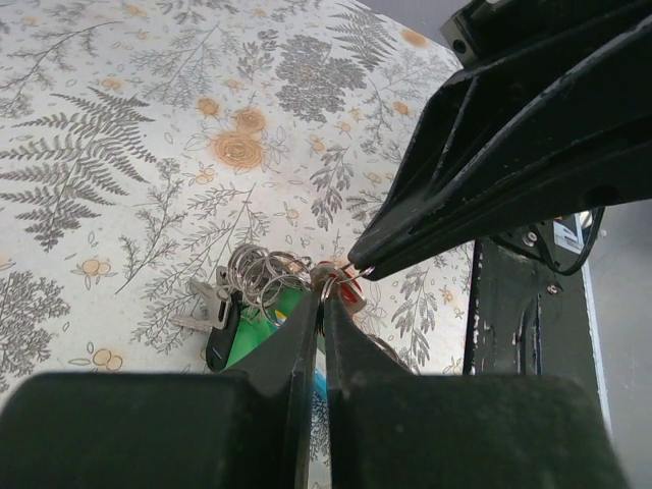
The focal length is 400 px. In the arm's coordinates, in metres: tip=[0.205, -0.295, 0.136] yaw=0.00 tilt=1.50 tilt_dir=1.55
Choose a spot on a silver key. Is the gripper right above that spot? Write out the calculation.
Silver key: at (216, 309)
Where the gripper would land: (257, 389)
Gap right in the picture ≈ -0.033 m
Gap up in the picture ≈ 0.040 m
Picture right, in the arm's axes = (cos(yaw), sin(yaw)) = (cos(0.00), sin(0.00)) = (1.000, 0.000)
Picture up, in the arm's axes = (-sin(yaw), cos(yaw)) = (0.000, 1.000)
Move = gap right × picture right + gap up × picture up = -0.033 × (1.000, 0.000) + 0.040 × (0.000, 1.000) = (-0.033, 0.040) m
Goal = tip + move = (0.205, -0.295) + (-0.033, 0.040) = (0.172, -0.255) m
Length of the move = √((-0.033)² + 0.040²) = 0.052 m
Lined up (within 0.02 m)? 0.052 ≥ 0.02, so no
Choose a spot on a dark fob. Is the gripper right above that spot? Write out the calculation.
Dark fob: at (219, 343)
Where the gripper would land: (257, 389)
Gap right in the picture ≈ -0.028 m
Gap up in the picture ≈ 0.021 m
Picture right, in the arm's axes = (cos(yaw), sin(yaw)) = (cos(0.00), sin(0.00)) = (1.000, 0.000)
Picture up, in the arm's axes = (-sin(yaw), cos(yaw)) = (0.000, 1.000)
Move = gap right × picture right + gap up × picture up = -0.028 × (1.000, 0.000) + 0.021 × (0.000, 1.000) = (-0.028, 0.021) m
Goal = tip + move = (0.205, -0.295) + (-0.028, 0.021) = (0.177, -0.274) m
Length of the move = √((-0.028)² + 0.021²) = 0.035 m
Lined up (within 0.02 m)? 0.035 ≥ 0.02, so no
